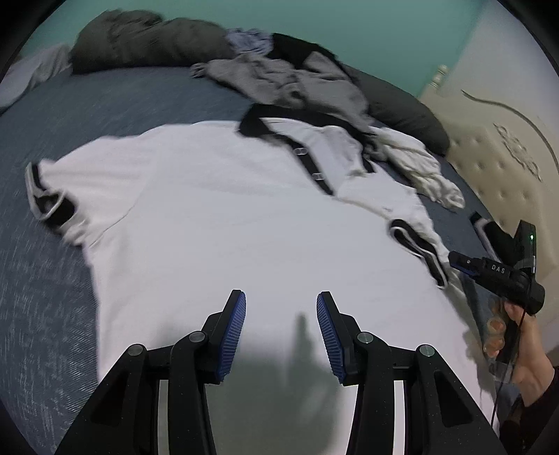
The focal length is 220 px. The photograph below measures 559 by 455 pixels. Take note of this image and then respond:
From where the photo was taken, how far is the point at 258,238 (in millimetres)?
178

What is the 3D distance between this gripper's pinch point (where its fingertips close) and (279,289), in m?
0.031

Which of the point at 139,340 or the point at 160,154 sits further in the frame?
the point at 160,154

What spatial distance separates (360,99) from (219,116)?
51.8 centimetres

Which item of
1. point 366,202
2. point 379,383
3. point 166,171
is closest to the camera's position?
point 379,383

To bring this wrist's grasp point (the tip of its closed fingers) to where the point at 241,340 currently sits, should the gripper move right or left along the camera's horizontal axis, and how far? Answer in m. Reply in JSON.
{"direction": "left", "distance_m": 0.026}

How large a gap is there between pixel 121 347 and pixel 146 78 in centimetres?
57.2

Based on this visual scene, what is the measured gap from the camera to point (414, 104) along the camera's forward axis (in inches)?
28.49

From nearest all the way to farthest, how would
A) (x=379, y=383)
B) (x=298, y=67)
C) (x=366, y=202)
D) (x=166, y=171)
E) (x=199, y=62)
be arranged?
(x=379, y=383), (x=166, y=171), (x=366, y=202), (x=199, y=62), (x=298, y=67)

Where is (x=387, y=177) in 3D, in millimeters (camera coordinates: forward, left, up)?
(380, -212, 119)

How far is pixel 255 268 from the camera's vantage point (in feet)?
0.532

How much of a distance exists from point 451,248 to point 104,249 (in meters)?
0.556

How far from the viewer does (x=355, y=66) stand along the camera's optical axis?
799 millimetres

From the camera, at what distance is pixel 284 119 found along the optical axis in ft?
1.059

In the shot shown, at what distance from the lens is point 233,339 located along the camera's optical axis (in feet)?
0.282

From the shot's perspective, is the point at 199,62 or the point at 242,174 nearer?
the point at 242,174

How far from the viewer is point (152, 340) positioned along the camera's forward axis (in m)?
0.104

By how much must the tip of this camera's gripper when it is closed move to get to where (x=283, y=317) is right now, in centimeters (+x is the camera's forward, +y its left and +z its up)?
(1.9, -0.2, -2.3)

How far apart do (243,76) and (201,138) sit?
1.137ft

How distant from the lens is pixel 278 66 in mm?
458

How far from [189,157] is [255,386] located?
21.3 cm

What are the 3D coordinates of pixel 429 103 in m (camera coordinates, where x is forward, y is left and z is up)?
(0.878, -0.898, 0.813)

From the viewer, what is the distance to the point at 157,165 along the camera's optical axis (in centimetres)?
17.7

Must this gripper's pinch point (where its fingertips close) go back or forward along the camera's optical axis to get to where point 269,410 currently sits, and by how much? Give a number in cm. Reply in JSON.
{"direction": "back", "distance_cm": 2.5}

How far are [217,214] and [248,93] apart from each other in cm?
38.3

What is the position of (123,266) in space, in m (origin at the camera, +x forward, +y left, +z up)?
(0.117, 0.107, -0.020)

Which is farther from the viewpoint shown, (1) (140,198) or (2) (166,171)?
(2) (166,171)
